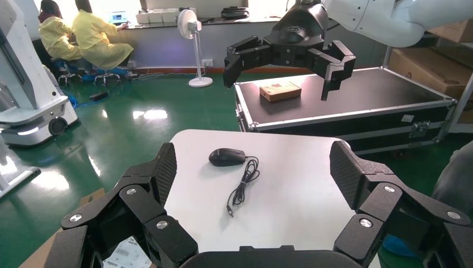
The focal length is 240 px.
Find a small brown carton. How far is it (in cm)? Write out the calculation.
Location: (280, 91)
Edges: (260, 95), (299, 87)
Size in the image = √((299 − 260)² + (95 − 87)²) = 40 px
Real size ≈ 27.1 cm
Depth = focal length × real size ÷ size in the image = 240 × 27.1 ÷ 40 = 162.6 cm
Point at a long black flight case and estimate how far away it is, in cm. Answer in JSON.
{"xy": [346, 106], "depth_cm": 150.7}
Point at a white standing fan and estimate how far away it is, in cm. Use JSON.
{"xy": [192, 33], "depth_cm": 292.5}
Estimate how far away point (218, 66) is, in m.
3.503
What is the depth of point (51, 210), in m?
1.650
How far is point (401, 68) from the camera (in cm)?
223.3
